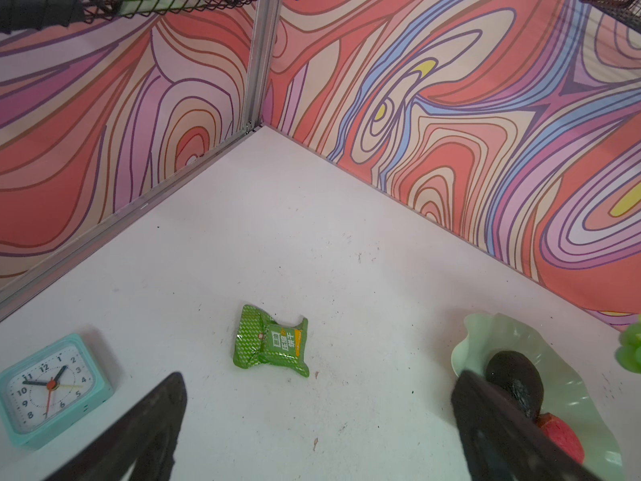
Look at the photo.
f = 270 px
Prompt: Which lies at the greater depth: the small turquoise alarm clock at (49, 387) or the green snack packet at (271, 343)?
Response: The green snack packet.

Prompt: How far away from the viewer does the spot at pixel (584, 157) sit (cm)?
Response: 48.8 centimetres.

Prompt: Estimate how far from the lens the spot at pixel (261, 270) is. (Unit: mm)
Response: 385 millimetres.

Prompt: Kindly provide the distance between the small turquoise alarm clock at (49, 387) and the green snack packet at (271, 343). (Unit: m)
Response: 0.190 metres.

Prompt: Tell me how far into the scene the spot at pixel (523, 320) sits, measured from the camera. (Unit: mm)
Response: 517 millimetres.

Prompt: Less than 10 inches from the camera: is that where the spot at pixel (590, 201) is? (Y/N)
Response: N.

